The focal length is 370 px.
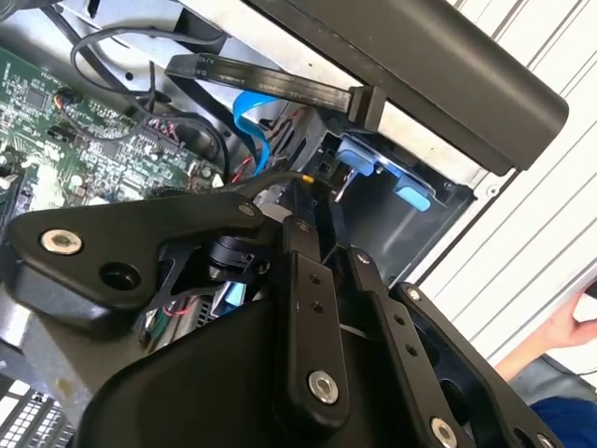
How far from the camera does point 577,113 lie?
310 millimetres

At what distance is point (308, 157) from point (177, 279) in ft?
0.270

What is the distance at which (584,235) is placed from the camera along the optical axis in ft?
1.203

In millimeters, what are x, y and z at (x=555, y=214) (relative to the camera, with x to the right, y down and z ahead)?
(250, -8, 354)

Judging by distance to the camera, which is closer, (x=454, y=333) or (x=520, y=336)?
(x=454, y=333)

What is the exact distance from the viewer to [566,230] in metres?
0.363

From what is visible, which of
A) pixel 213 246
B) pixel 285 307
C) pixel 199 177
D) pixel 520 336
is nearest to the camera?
pixel 285 307

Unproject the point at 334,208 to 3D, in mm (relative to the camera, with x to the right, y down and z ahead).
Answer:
(16, -6, 156)

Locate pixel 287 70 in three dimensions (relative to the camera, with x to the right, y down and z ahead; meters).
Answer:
(-0.003, -0.053, 0.127)

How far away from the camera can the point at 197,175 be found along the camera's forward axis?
0.296m

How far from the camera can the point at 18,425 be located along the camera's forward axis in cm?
40.9

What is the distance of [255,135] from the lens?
0.180 metres

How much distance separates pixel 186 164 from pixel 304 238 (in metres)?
0.200

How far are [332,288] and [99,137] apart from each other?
25.7cm

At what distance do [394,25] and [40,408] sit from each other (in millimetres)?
518

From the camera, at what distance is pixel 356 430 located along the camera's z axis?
0.068 metres

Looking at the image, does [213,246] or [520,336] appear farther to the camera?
[520,336]

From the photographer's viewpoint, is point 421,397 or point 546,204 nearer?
point 421,397

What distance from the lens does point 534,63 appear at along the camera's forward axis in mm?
292

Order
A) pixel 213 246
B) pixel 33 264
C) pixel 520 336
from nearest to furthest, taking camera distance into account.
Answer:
1. pixel 33 264
2. pixel 213 246
3. pixel 520 336

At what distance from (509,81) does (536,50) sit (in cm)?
20.7

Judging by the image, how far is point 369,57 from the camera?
0.125 meters

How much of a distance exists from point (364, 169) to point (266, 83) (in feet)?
0.200
